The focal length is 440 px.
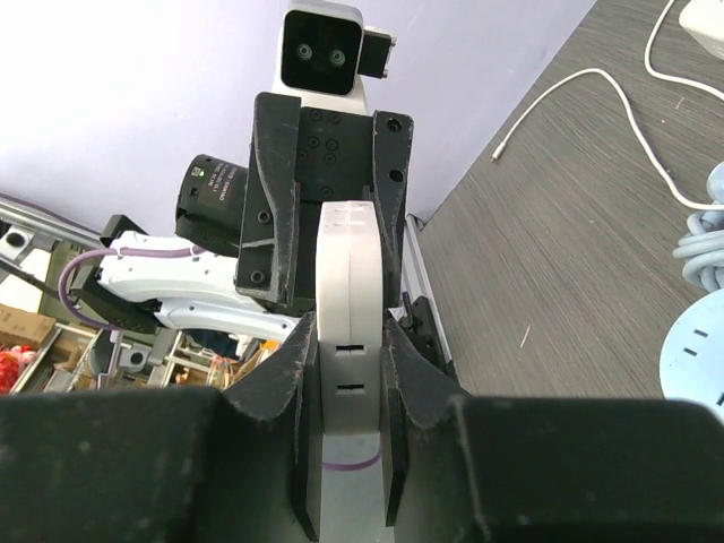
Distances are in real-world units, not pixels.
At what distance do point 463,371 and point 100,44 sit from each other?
0.612 m

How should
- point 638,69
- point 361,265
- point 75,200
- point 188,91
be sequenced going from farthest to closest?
1. point 75,200
2. point 188,91
3. point 638,69
4. point 361,265

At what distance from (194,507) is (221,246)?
294 millimetres

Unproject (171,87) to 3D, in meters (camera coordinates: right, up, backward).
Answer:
(-0.265, 0.252, -0.605)

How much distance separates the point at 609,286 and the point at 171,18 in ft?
1.928

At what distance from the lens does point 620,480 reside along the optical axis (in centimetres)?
3.0

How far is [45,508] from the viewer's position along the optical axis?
0.029m

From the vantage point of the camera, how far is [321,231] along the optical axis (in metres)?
0.115

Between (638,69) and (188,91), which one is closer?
(638,69)

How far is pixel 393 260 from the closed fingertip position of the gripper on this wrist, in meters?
0.028

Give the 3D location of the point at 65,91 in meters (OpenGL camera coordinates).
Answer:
(-0.410, 0.247, -0.601)

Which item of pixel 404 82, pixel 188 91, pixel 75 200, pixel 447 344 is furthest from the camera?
pixel 75 200

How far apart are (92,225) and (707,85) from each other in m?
0.832

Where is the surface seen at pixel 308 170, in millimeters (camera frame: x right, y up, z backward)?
(-27, 48, -212)

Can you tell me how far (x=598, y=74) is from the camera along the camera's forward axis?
1.583ft

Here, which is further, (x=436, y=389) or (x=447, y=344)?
(x=447, y=344)

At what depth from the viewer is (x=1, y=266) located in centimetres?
66.6

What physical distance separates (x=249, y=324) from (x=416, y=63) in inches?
17.08

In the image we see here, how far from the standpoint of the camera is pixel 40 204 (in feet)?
2.331

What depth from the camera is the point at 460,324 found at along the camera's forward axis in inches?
20.96

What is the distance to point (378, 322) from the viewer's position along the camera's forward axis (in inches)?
4.36

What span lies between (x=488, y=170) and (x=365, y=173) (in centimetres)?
44.2

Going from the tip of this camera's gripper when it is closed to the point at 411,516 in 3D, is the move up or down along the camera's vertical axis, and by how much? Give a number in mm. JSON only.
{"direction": "down", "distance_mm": 21}

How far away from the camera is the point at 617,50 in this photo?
1.548 ft

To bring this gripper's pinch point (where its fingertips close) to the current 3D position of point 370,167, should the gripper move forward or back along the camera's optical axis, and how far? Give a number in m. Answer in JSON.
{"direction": "forward", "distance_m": 0.068}

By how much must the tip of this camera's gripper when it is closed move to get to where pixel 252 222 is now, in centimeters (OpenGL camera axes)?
(-5.0, 4.1, -6.0)

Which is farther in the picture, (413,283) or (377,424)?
(413,283)
